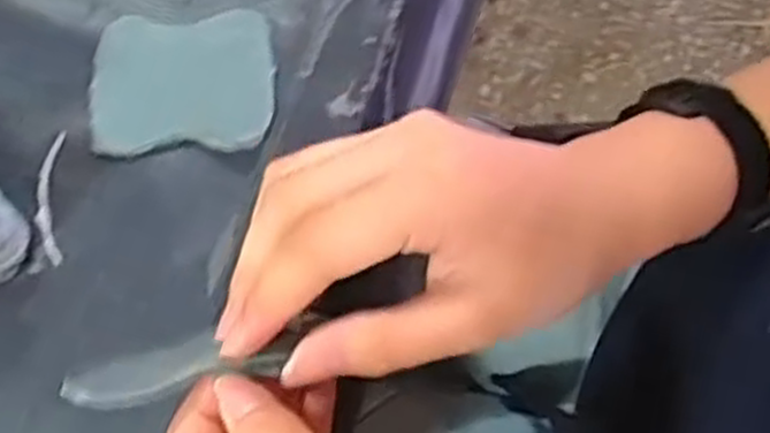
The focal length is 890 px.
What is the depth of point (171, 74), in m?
0.39
